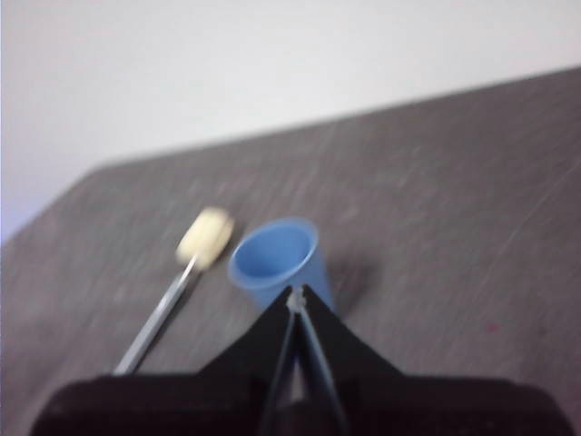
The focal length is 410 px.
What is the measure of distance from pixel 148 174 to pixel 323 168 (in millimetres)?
430

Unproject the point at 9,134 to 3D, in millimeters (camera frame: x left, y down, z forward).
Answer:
(726, -206, 1033)

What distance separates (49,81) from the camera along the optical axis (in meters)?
0.91

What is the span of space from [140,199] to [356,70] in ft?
1.56

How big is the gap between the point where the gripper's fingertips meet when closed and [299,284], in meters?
0.21

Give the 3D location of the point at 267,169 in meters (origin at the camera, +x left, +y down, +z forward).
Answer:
(0.054, -0.084, 0.723)

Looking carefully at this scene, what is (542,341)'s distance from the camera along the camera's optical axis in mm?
329

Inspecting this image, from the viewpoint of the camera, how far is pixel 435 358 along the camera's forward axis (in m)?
0.35

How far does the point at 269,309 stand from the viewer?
0.11 meters

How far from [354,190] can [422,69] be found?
283 millimetres

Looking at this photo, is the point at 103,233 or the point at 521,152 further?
the point at 103,233

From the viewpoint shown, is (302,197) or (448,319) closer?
(448,319)

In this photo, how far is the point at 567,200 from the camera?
436 millimetres

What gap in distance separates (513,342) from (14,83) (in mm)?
1093

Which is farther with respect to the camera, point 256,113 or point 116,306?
point 256,113

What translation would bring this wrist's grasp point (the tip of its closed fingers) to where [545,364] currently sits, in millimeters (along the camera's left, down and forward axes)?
(-190, 88, 181)

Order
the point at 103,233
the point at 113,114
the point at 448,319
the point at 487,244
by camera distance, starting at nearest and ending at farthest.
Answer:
the point at 448,319
the point at 487,244
the point at 103,233
the point at 113,114

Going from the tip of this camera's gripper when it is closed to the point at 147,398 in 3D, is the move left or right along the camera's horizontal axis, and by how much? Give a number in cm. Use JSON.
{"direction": "left", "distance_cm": 2.0}

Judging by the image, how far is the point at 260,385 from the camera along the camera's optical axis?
6.8 cm

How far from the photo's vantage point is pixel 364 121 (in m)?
0.75

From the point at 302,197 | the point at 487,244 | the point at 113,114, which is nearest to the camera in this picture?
the point at 487,244

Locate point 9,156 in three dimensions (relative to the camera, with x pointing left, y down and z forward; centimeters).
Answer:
(76.0, -15.8, 108.2)

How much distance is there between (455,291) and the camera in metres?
0.39

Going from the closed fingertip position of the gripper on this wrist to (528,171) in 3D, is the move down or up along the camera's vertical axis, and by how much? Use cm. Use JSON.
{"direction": "up", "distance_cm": 8.0}

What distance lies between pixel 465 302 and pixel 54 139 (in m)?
1.03

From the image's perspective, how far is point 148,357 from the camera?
460mm

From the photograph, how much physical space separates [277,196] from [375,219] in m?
0.18
